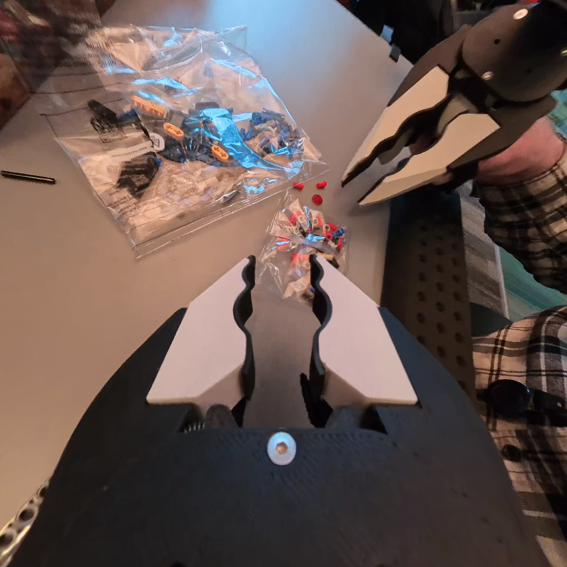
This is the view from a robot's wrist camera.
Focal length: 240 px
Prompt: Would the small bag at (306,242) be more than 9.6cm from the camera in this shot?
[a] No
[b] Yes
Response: [b] Yes

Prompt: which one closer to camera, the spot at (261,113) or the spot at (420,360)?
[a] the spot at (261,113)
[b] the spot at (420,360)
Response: [b] the spot at (420,360)

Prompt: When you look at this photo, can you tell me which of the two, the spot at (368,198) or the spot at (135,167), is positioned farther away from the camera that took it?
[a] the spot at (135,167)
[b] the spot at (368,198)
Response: [b] the spot at (368,198)

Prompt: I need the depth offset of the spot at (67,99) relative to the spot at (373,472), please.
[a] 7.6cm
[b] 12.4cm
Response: [b] 12.4cm

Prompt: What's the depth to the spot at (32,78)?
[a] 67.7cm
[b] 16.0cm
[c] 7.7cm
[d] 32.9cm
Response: [b] 16.0cm

